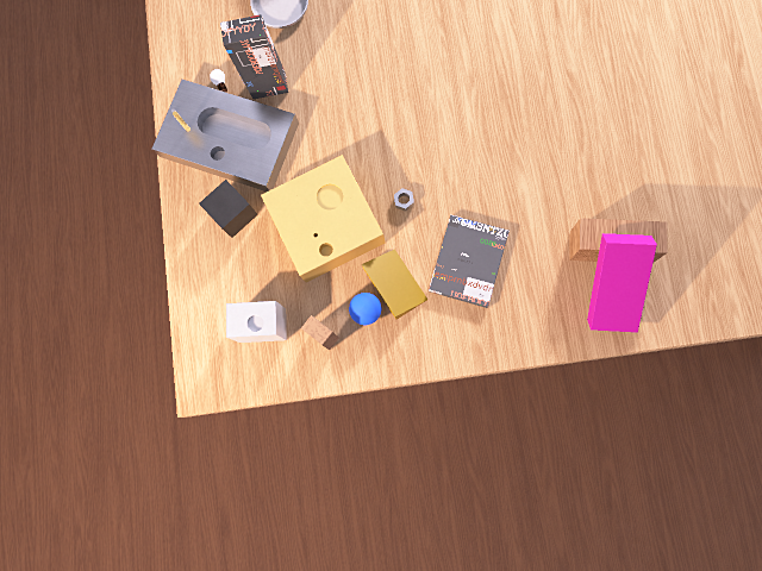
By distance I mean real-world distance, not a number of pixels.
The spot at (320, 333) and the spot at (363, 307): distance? About 2.7 in.
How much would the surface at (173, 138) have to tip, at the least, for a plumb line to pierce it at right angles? About 0°.
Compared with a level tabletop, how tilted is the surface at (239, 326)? About 0°.
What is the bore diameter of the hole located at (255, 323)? About 0.9 in.
